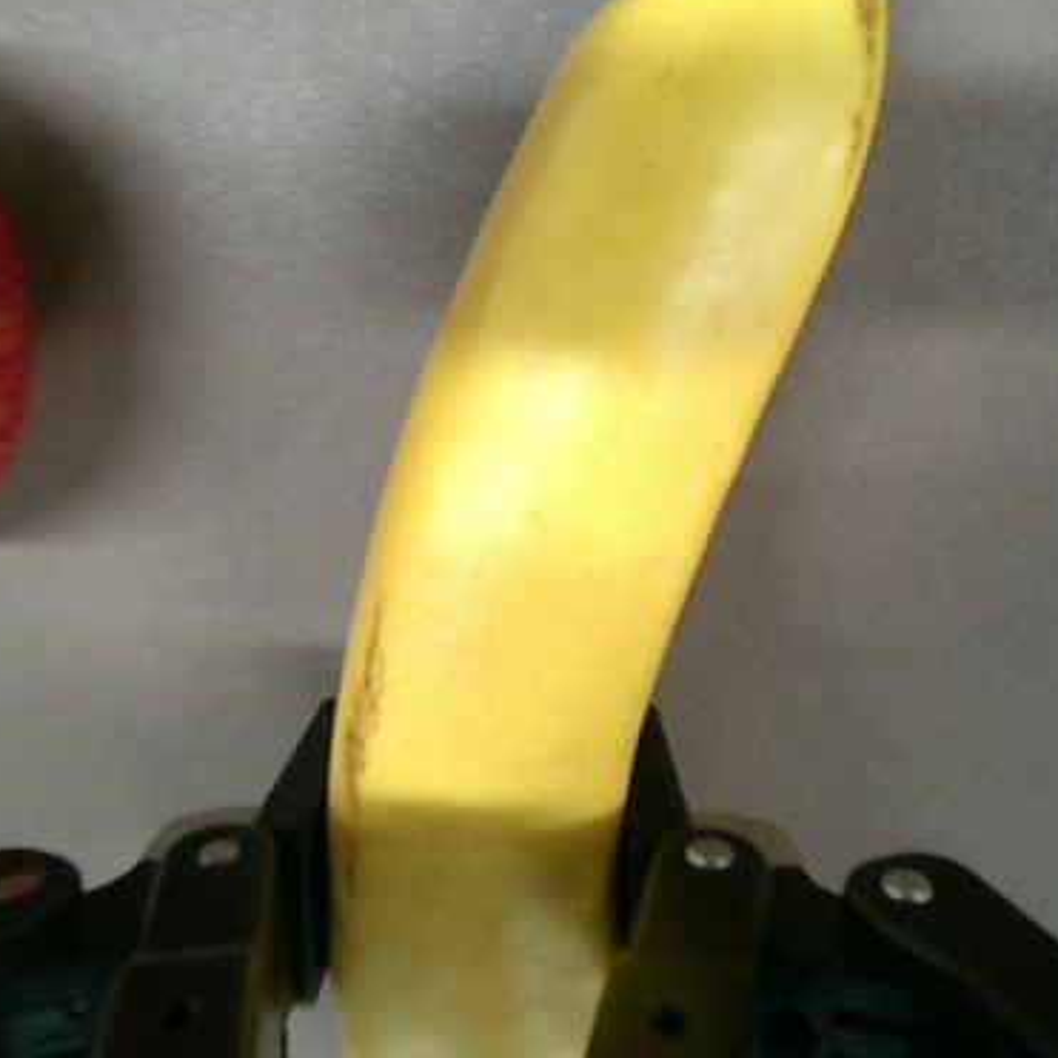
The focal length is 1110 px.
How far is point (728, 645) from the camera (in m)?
0.16
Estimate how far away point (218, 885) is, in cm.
11.1
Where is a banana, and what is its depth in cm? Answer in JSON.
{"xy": [665, 218], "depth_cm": 11.2}
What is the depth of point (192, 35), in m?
0.15
